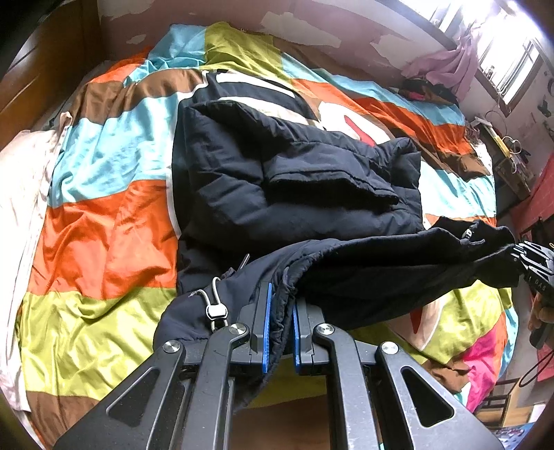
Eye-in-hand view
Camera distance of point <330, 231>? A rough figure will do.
36 centimeters
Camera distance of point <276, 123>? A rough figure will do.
37 centimeters
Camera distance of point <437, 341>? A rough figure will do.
38 centimeters
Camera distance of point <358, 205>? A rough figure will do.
39 centimeters
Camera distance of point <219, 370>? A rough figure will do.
5 centimeters
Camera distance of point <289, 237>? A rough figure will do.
35 centimeters
